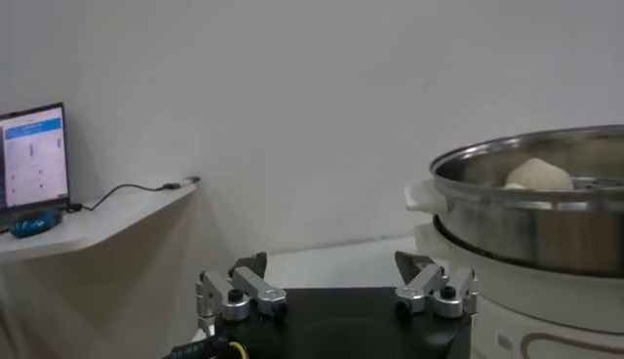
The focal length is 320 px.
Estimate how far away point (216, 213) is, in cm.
77.0
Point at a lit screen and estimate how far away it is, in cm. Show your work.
Pixel: (36, 157)
Edges: (29, 110), (35, 205)
Apparent span = √((35 − 29)² + (205 − 110)²) = 95 px
Real span ≈ 21.8 cm
Depth = focal length × real span / apparent span = 320 × 21.8 / 95 = 73.4 cm
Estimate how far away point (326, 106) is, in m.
0.686
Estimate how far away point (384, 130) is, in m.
0.687
